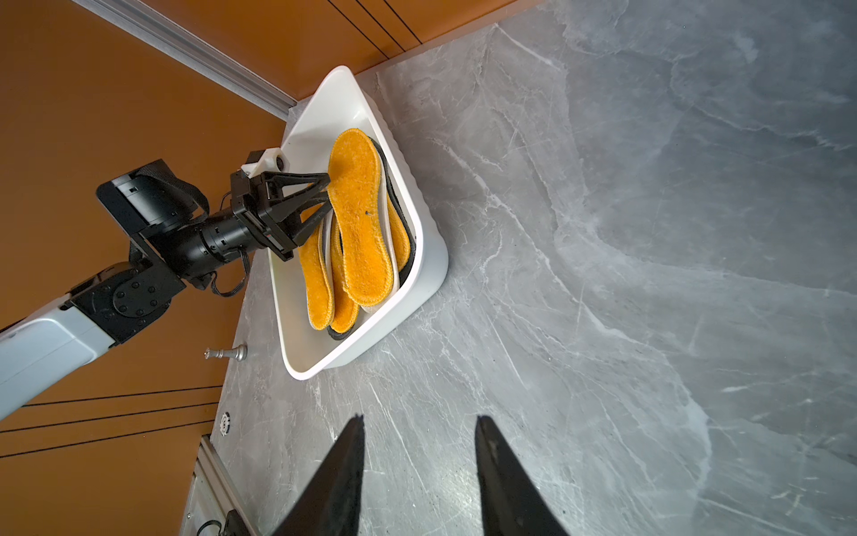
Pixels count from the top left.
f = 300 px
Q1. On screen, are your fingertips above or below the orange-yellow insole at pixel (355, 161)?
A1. The fingertips appear below the orange-yellow insole at pixel (355, 161) in the picture.

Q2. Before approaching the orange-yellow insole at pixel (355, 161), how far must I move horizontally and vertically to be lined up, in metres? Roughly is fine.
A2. Correction is 0.09m left and 0.02m up.

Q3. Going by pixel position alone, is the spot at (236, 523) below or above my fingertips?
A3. In the shot, the spot at (236, 523) is below the fingertips.

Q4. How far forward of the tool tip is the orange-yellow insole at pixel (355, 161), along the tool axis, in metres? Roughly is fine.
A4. The orange-yellow insole at pixel (355, 161): 0.35m.

